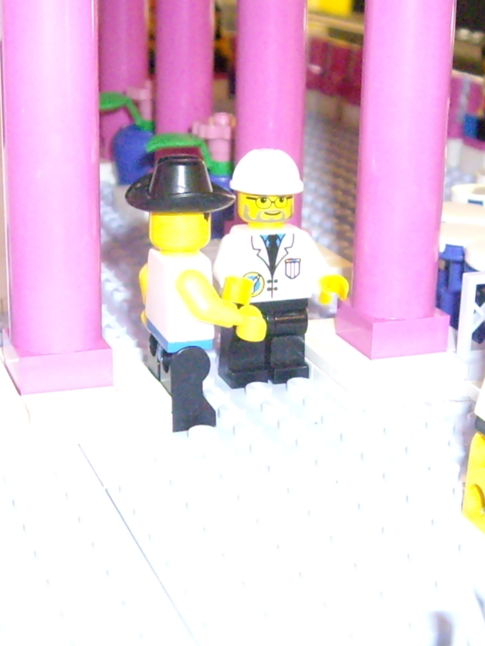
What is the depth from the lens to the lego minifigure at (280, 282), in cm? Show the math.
Edge pixels: (270, 149), (283, 383)
Real size parallel to the image plane ≈ 4.2 cm
Apparent size = √((283 − 270)² + (383 − 149)²) = 234 px
Focal length ≈ 1250 px
Depth = focal length × real size / apparent size = 1250 × 4.2 / 234 = 22.4 cm
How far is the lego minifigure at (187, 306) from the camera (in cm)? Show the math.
Edge pixels: (160, 150), (214, 423)
Real size parallel to the image plane ≈ 4.8 cm
Apparent size = √((214 − 160)² + (423 − 150)²) = 278 px
Depth = focal length × real size / apparent size = 1250 × 4.8 / 278 = 21.6 cm
